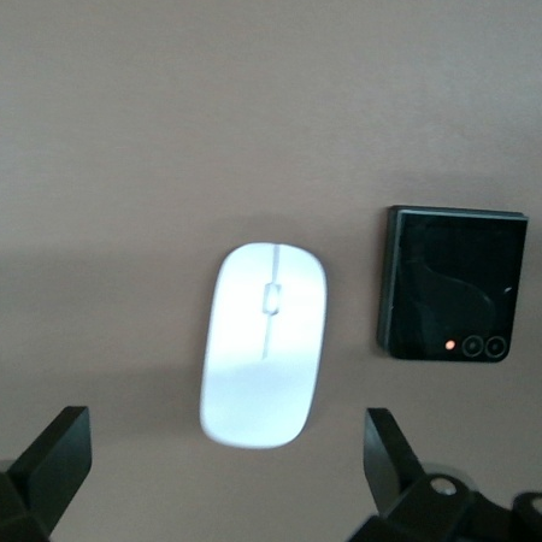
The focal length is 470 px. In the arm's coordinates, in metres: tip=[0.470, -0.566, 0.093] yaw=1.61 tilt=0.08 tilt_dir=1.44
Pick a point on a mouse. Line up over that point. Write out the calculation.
Mouse: at (264, 342)
Where the gripper would land: (225, 368)
Gap right in the image ≈ 0.020 m
Gap up in the image ≈ 0.012 m
Image right, in the arm's axes = (cos(yaw), sin(yaw)) = (cos(1.61), sin(1.61)) = (-0.039, 0.999)
Image up, in the arm's axes = (-sin(yaw), cos(yaw)) = (-0.999, -0.039)
Move = gap right × image right + gap up × image up = 0.020 × (-0.039, 0.999) + 0.012 × (-0.999, -0.039) = (-0.013, 0.020) m
New position = tip + move = (0.470, -0.566) + (-0.013, 0.020) = (0.457, -0.546) m
Length of the move = √((-0.013)² + 0.020²) = 0.024 m
Already lined up (within 0.02 m)? 0.024 ≥ 0.02, so no
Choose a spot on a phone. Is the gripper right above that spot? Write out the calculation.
Phone: at (454, 281)
Where the gripper would land: (225, 368)
Gap right in the image ≈ 0.123 m
Gap up in the image ≈ 0.038 m
Image right, in the arm's axes = (cos(yaw), sin(yaw)) = (cos(1.61), sin(1.61)) = (-0.039, 0.999)
Image up, in the arm's axes = (-sin(yaw), cos(yaw)) = (-0.999, -0.039)
Move = gap right × image right + gap up × image up = 0.123 × (-0.039, 0.999) + 0.038 × (-0.999, -0.039) = (-0.043, 0.121) m
New position = tip + move = (0.470, -0.566) + (-0.043, 0.121) = (0.427, -0.445) m
Length of the move = √((-0.043)² + 0.121²) = 0.128 m
Lined up (within 0.02 m)? 0.128 ≥ 0.02, so no
